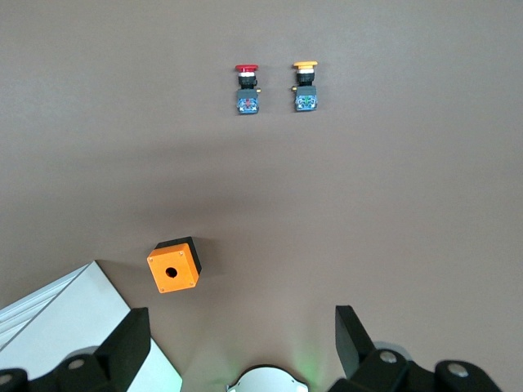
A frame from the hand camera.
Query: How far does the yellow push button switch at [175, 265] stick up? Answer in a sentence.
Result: It stands 6.3 cm high.
